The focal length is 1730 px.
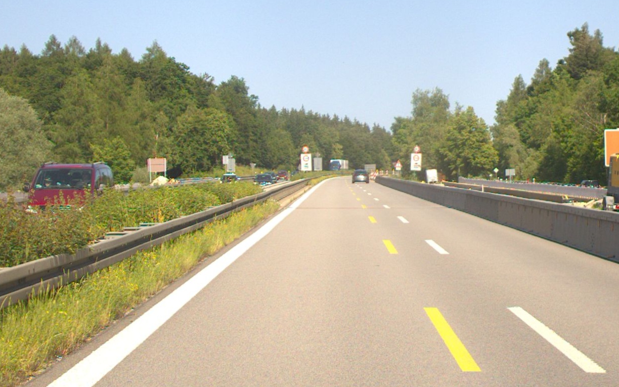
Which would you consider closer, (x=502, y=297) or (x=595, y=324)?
(x=595, y=324)

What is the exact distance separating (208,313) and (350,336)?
9.02 ft

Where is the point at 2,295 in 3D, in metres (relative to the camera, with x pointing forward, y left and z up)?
(13.15, 2.32, -0.76)

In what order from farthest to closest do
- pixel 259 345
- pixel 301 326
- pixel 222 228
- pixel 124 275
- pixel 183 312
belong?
pixel 222 228
pixel 124 275
pixel 183 312
pixel 301 326
pixel 259 345

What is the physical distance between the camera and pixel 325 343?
14932mm

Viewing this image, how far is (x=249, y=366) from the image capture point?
13.2m

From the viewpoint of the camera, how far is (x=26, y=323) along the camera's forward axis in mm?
13244

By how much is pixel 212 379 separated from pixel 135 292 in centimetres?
511

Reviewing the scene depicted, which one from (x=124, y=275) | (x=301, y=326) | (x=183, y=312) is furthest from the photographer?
(x=124, y=275)

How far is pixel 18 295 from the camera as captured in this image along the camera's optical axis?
1350 centimetres

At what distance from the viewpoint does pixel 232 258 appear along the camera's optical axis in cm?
2826

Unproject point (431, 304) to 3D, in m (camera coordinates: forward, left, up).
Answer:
(19.07, -1.35, -1.21)

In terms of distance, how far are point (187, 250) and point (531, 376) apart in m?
12.6

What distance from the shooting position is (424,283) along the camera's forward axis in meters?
22.4

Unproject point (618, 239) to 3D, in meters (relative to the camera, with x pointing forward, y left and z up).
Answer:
(29.69, -5.32, -0.78)

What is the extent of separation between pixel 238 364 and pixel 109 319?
282 cm

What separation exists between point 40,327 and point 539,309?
6800mm

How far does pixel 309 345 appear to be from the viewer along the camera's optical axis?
14.7 m

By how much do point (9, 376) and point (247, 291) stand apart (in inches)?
353

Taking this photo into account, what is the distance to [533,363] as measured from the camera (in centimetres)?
1341

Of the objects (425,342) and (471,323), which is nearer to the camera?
(425,342)

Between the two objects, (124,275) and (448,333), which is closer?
(448,333)

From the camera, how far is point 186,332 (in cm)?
1593
